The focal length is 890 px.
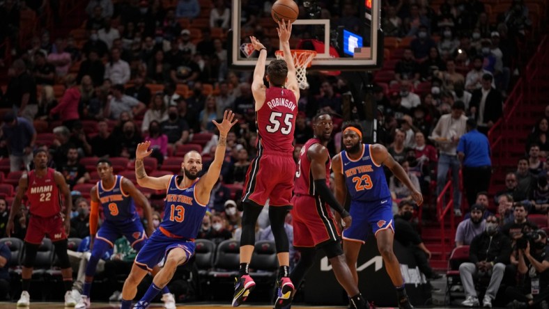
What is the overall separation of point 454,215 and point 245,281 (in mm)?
8480

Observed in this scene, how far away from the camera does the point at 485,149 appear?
16.5m

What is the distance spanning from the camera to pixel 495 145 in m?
18.4

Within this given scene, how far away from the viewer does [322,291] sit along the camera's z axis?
13.7 meters

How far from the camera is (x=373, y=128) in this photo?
13.5 m

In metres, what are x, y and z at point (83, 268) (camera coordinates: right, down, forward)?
(-3.28, 1.96, 15.23)

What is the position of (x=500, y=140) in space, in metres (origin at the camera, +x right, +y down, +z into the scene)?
(4.67, -0.30, 18.33)

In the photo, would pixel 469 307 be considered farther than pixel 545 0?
No

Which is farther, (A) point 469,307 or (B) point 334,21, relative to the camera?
(B) point 334,21

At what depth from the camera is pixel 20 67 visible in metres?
22.2

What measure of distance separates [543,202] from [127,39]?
39.0 feet

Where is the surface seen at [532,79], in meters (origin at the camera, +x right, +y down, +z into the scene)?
(5.81, -1.68, 19.95)

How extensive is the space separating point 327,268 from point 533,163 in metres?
4.82

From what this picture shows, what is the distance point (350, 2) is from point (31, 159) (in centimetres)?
813

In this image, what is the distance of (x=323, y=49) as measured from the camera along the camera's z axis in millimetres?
12531

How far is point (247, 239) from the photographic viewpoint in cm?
952

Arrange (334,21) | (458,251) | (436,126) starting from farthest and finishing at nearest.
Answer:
1. (334,21)
2. (436,126)
3. (458,251)

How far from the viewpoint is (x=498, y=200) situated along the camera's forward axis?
15.3 m

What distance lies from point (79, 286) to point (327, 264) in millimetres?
4073

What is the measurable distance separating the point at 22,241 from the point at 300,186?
8023 millimetres

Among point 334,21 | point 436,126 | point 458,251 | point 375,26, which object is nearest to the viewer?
point 375,26

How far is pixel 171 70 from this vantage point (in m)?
21.6

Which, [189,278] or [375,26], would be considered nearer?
[375,26]
